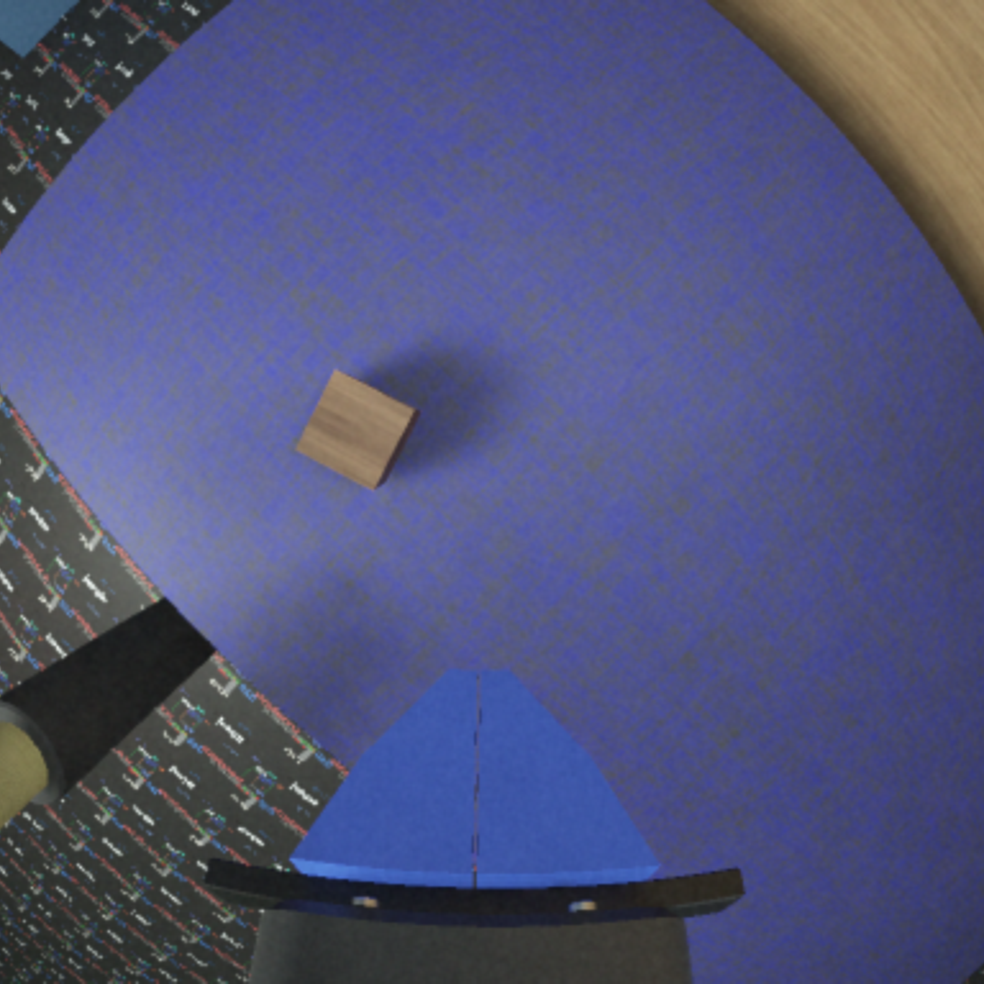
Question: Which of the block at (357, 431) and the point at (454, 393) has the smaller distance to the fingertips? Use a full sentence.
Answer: Between the point at (454, 393) and the block at (357, 431), the end-of-arm tool is nearest to the block at (357, 431).

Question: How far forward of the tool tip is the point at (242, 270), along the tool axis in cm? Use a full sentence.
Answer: The approach-axis offset between the TCP and the point at (242, 270) is 23 cm.

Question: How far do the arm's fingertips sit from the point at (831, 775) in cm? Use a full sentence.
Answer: From the end effector fingertips to the point at (831, 775) it is 37 cm.

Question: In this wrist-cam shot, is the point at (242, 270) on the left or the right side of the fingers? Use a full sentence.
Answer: The point at (242, 270) is positioned to the gripper's left.

